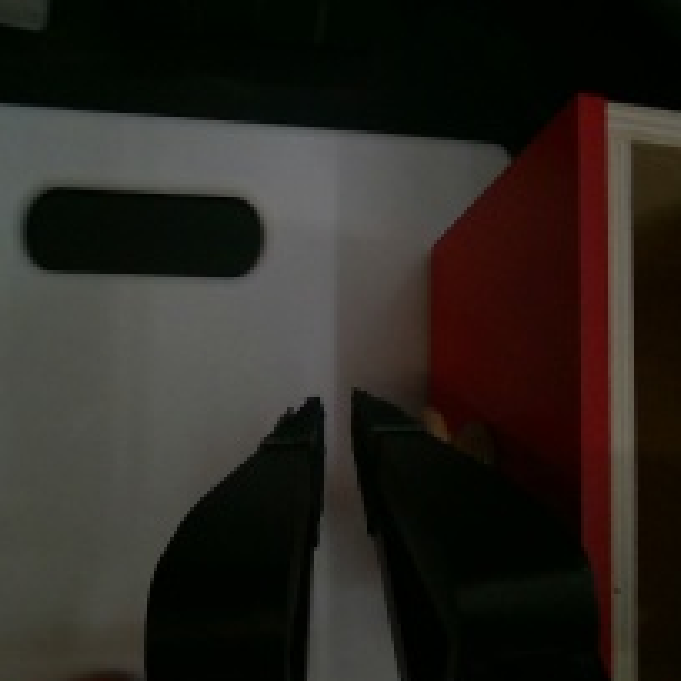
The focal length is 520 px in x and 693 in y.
In this photo, of the surface at (415, 178) and the surface at (58, 485), the one closer to the camera is the surface at (58, 485).
In this image, the depth of the surface at (362, 268) is roughly 20 cm.
The Euclidean distance from the surface at (58, 485) to the surface at (362, 268) measures 12 cm.
The surface at (242, 448) lies at roughly 19 cm from the camera.
